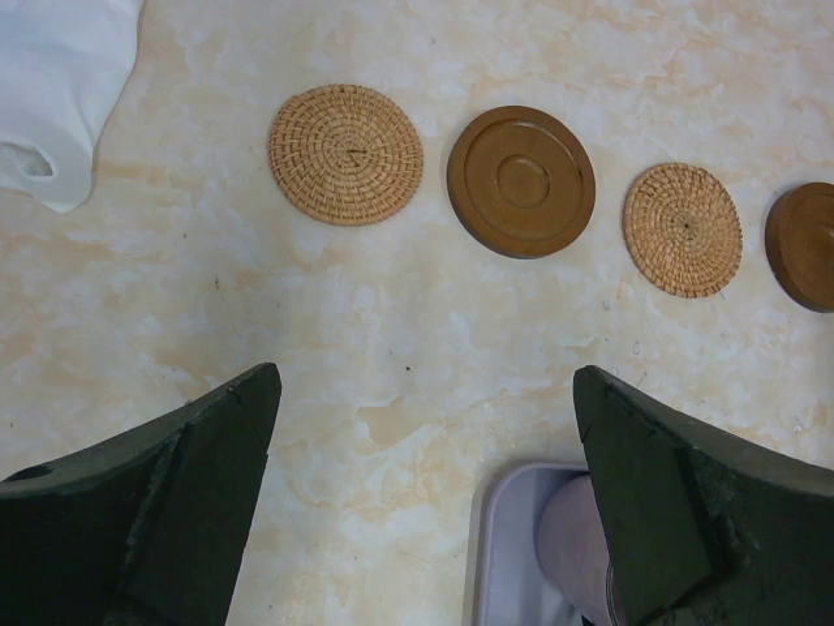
(1) Along the tool's pointing axis, how far past the tip is the white cloth near (68, 51), in meters?
Solution: 0.215
(2) Which way should the end effector shift to line up with the white cloth near (68, 51), left or right?
Solution: left
(3) Side of the brown coaster near (519, 172) with respect to the end effector: left or right?
Solution: right
(4) tool tip to the woven coaster near (345, 150), distance please
In meters, please.
Solution: 0.226
(5) How far is it, along the gripper's heading, from the fingertips to the brown coaster near (519, 172), in meters?
Solution: 0.226
